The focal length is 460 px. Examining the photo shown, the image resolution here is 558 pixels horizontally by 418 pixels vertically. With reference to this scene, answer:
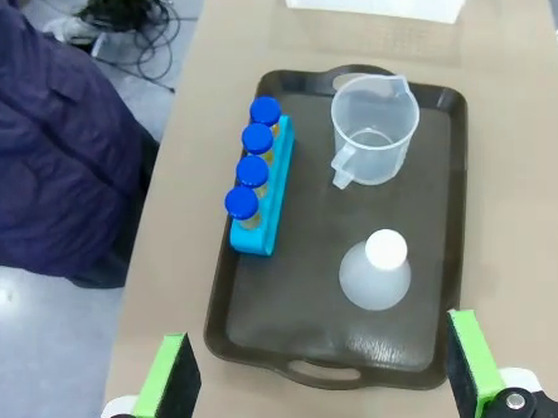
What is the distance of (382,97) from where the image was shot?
528 mm

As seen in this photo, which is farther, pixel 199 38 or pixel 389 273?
pixel 199 38

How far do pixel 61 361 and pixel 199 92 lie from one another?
128.6 centimetres

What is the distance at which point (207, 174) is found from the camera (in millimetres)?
615

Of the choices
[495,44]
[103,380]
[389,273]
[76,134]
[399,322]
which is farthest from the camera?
[103,380]

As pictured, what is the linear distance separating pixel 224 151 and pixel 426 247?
29.5 centimetres

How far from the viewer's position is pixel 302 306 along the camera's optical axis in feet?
1.76

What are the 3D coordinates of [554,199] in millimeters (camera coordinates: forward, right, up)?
(544, 374, 13)

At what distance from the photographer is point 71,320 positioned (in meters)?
1.52

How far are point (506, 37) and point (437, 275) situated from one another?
1.330 ft

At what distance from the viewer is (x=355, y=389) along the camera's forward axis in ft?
1.55

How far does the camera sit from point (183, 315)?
0.56 m

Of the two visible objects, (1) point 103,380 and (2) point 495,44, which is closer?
(2) point 495,44

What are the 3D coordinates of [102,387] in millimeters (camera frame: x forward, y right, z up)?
(1431, -613, -620)

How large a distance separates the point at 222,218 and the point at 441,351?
1.049 feet

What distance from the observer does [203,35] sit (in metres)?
0.70

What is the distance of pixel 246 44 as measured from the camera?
26.75 inches

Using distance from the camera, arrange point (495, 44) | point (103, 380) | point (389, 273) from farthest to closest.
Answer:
point (103, 380)
point (495, 44)
point (389, 273)

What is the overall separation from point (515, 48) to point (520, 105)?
0.11 metres

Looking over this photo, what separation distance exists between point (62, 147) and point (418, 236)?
0.48 m

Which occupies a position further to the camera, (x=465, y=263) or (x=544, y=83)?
(x=544, y=83)

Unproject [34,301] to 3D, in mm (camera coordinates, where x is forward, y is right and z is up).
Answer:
(1561, -937, -356)

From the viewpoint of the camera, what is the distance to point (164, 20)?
186.8 cm
